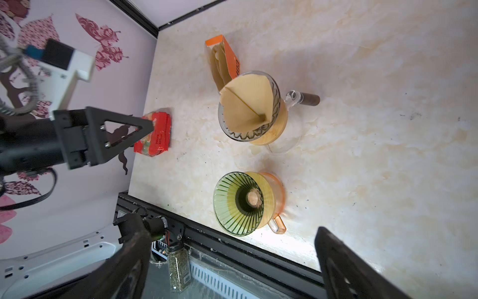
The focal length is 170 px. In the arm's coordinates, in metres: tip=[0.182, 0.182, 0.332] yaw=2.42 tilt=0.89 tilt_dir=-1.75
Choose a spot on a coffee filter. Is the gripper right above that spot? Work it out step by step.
Coffee filter: pixel (247, 101)
Where the gripper would land: (310, 202)
Error right in the picture ≈ -0.065 m
Error up in the picture ≈ 0.169 m
Picture right, in the arm's axes = (cos(yaw), sin(yaw)) = (cos(2.42), sin(2.42)) = (-0.751, 0.661)
Picture up, in the arm's axes = (-sin(yaw), cos(yaw)) = (-0.661, -0.751)
Move = error right × picture right + error up × picture up = -0.065 × (-0.751, 0.661) + 0.169 × (-0.661, -0.751) = (-0.063, -0.170) m
Target = tip + move = (0.182, 0.182) + (-0.063, -0.170) = (0.119, 0.012) m
Length of the move = √((-0.063)² + (-0.170)²) = 0.181 m
Lined up (within 0.02 m)? 0.181 ≥ 0.02, so no
